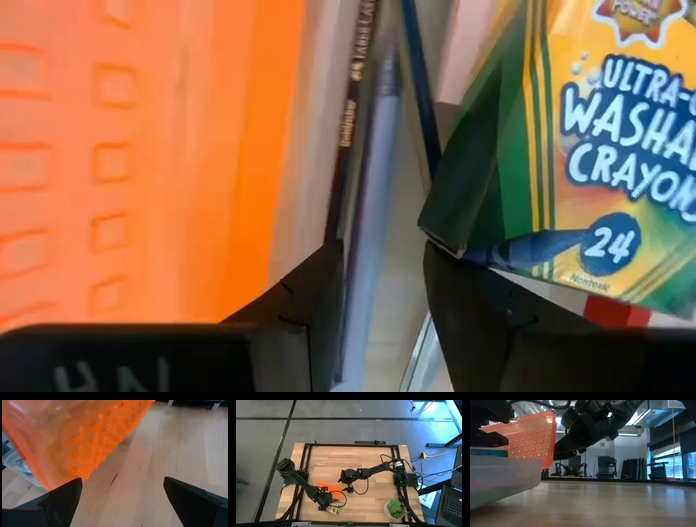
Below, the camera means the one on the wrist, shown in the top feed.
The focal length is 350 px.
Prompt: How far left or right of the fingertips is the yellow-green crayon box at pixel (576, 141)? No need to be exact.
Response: 39 millimeters to the right

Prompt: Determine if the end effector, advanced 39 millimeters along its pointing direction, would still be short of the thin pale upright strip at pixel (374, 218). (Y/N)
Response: N

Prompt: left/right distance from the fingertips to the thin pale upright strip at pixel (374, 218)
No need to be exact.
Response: 2 millimeters to the left

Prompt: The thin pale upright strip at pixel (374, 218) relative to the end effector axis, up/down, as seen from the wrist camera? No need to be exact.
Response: 8 millimeters up

